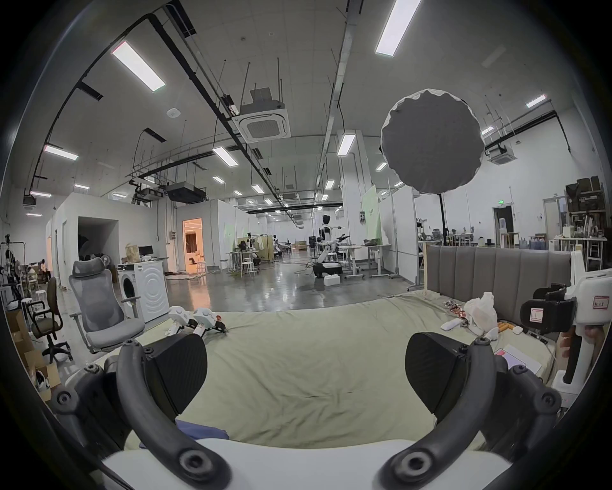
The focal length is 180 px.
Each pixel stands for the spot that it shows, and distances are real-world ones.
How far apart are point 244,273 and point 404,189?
17.068ft

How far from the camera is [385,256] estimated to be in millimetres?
4252

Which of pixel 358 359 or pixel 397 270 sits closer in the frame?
pixel 358 359

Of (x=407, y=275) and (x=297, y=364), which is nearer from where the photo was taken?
(x=297, y=364)

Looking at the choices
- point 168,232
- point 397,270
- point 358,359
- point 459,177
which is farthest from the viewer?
point 168,232

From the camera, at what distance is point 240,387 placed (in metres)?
0.47

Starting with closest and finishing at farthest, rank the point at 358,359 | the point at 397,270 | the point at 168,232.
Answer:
the point at 358,359, the point at 397,270, the point at 168,232

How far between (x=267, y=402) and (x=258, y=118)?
12.379 feet

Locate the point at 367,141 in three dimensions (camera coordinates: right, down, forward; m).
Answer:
(2.468, -4.187, 6.249)

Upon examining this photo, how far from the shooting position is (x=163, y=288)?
2.16 metres

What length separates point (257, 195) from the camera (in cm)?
780.2

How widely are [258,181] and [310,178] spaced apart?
7.760 feet

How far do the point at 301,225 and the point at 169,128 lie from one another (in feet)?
21.06

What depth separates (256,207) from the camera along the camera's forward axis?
7.67 meters

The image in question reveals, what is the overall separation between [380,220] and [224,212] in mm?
6029

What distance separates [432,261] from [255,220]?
7.23 meters

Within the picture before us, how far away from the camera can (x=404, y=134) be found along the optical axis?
3.349 ft

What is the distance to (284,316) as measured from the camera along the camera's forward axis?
1.12 meters

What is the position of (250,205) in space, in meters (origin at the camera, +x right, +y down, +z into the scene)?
(-2.506, -1.773, 7.678)

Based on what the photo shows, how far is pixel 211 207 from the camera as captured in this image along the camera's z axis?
668.3cm

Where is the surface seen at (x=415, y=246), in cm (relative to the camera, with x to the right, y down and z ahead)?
(183.2, 1.7, 267.7)

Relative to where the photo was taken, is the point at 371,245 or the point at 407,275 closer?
the point at 407,275

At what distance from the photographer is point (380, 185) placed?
6727 mm
